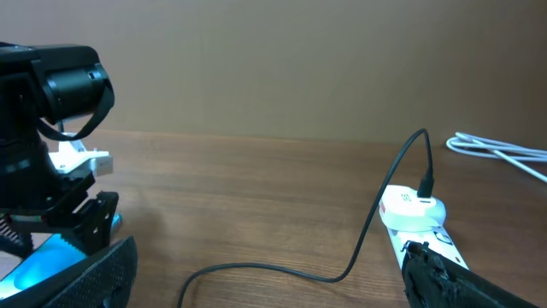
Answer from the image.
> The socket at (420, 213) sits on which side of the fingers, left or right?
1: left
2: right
2
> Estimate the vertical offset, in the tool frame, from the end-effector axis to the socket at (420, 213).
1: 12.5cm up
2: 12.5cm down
2
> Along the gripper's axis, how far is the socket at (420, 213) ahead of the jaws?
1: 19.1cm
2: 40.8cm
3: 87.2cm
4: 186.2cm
1
